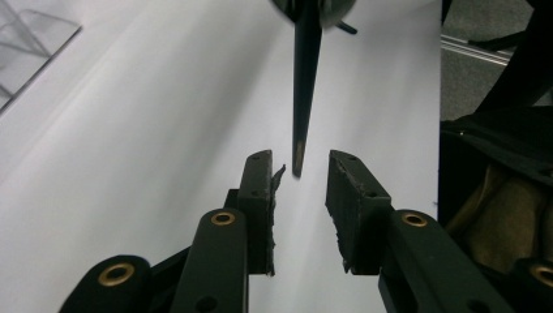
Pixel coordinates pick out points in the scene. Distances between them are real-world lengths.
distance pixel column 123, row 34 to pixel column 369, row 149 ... 225 millimeters
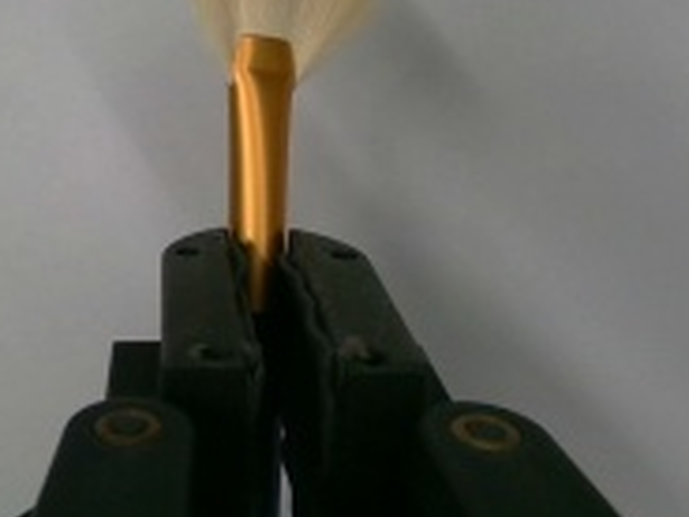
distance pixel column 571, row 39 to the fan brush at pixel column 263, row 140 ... 73 millimeters
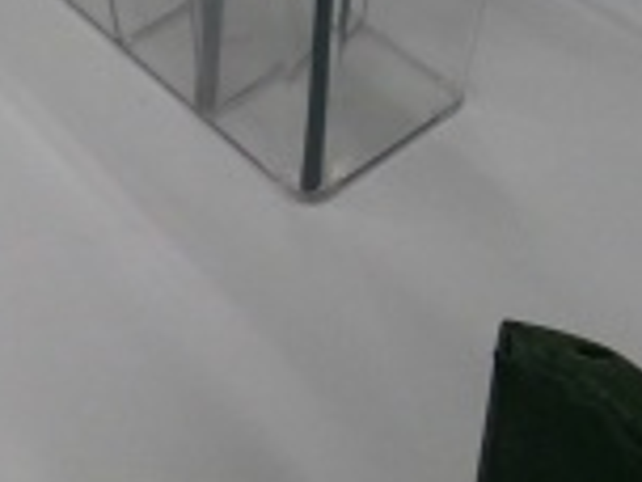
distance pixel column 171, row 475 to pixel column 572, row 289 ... 103 millimeters
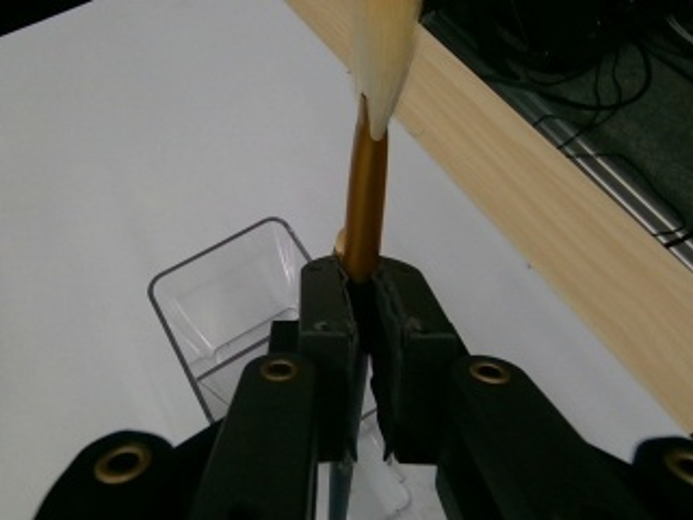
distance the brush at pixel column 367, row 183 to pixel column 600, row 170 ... 1431 millimeters
